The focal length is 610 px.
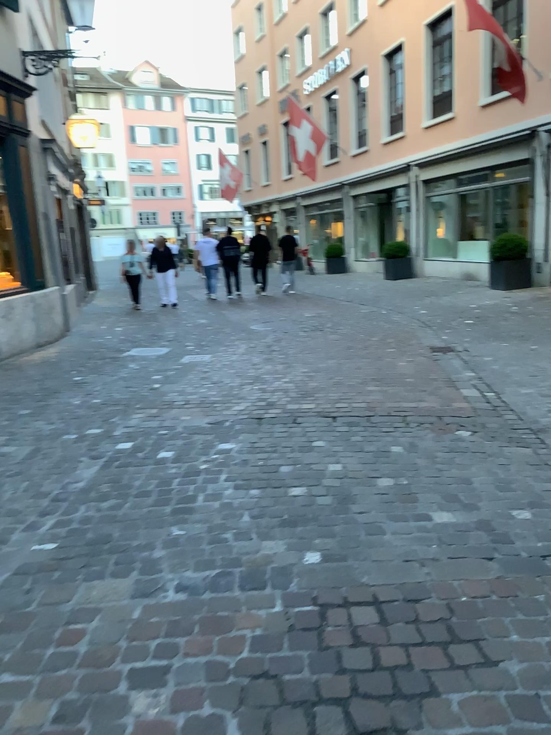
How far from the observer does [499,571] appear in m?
2.25

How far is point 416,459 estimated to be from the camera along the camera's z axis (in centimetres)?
337

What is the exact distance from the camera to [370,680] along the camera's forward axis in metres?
1.71

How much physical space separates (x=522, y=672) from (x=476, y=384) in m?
3.37

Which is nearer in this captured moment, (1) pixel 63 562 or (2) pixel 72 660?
(2) pixel 72 660

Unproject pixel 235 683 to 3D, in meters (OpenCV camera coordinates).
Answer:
(-0.11, 0.92, 1.74)

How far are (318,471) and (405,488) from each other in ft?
1.60

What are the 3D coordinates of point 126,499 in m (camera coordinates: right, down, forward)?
(-0.74, 0.70, 3.05)

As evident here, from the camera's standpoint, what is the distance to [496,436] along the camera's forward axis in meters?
3.67

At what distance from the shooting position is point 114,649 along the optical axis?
192 cm

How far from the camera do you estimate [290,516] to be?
109 inches

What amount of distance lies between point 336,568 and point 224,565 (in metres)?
0.44

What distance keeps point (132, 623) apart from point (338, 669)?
0.72 m

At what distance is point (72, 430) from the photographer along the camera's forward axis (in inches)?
167

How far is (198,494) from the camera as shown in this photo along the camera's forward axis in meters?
3.06

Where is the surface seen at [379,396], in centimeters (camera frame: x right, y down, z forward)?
(81, 28, 470)

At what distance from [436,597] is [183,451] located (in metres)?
1.97

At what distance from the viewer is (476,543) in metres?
2.46

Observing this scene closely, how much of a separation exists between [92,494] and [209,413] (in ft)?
4.68
